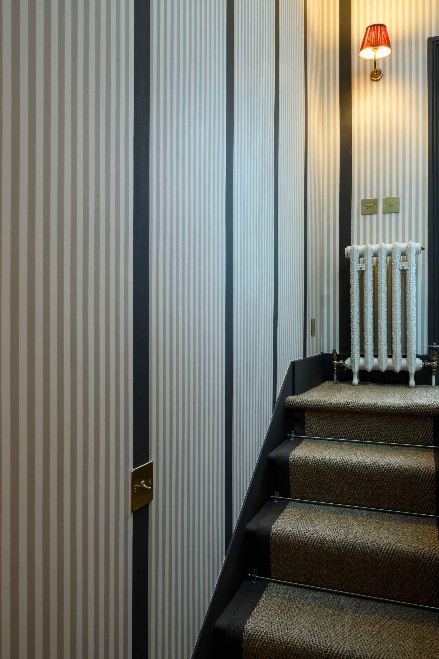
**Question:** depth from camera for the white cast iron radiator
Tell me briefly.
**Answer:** About 3.25m from the camera.

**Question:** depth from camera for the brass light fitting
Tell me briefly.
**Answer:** About 3.35m from the camera.

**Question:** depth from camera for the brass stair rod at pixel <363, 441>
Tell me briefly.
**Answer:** About 2.70m from the camera.

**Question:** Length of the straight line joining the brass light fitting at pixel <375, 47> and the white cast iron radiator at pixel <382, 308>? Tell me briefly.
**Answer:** They're about 1.31m apart.

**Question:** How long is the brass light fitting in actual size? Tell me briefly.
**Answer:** I'd guess 0.29m.

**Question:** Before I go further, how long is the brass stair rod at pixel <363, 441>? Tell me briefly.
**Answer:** Maybe 0.63m.

